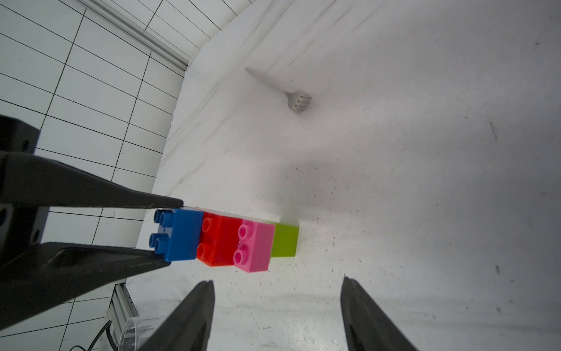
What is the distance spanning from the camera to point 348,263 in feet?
0.610

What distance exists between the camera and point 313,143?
0.247m

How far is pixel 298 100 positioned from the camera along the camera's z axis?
0.277 m

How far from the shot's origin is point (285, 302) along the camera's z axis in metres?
0.220

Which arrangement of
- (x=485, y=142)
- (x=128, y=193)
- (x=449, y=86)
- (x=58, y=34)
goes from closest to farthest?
1. (x=128, y=193)
2. (x=485, y=142)
3. (x=449, y=86)
4. (x=58, y=34)

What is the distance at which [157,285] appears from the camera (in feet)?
1.423

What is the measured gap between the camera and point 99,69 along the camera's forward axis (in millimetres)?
568

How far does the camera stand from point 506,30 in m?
0.154

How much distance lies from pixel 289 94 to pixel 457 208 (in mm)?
224

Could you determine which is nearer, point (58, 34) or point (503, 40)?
point (503, 40)

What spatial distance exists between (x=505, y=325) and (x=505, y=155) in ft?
0.318

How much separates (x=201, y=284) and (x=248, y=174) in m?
0.234

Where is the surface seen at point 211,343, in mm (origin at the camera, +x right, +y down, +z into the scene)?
(-96, 217, 278)

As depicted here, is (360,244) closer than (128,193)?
No

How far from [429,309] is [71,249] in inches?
9.48

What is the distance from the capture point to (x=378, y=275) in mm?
168

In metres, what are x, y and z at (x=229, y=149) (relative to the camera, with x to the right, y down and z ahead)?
(-0.094, -0.045, 0.371)

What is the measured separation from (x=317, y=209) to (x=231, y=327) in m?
0.186

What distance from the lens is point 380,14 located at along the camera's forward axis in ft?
0.751

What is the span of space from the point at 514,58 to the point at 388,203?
126mm

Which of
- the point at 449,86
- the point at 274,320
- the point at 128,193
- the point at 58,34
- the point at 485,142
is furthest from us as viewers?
the point at 58,34

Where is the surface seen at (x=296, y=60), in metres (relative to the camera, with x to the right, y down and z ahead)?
(0.024, -0.162, 0.306)

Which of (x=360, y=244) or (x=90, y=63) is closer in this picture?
(x=360, y=244)
